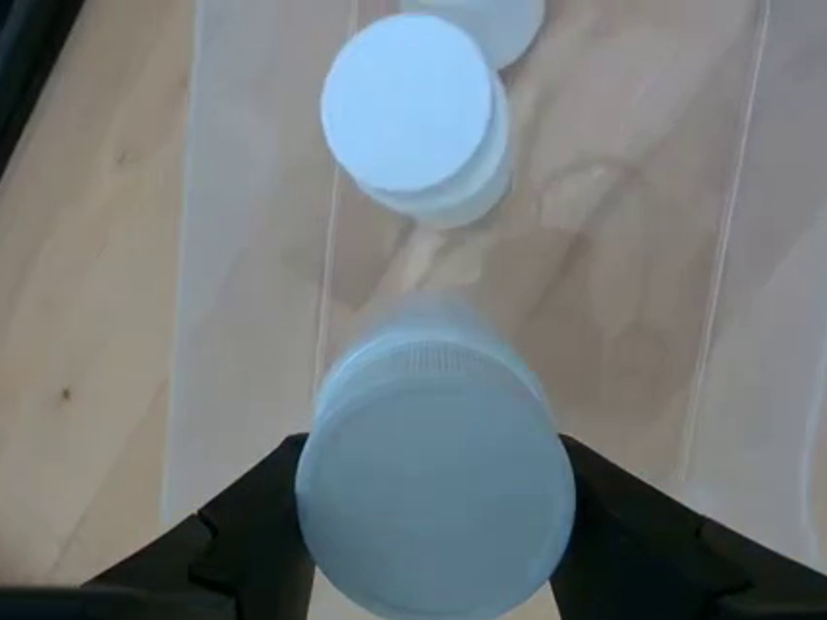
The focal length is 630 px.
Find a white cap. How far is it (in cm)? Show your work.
Position in the image: (408, 84)
Opposite edges: (332, 152), (482, 53)
Size in pixels = √((482 - 332)² + (152 - 53)²) = 180 px
True size ≈ 3.7 cm
Distance = focal length × true size / size in pixels = 630 × 3.7 / 180 = 12.9 cm
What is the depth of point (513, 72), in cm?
19.3
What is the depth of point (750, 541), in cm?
6.7
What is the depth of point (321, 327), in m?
0.217
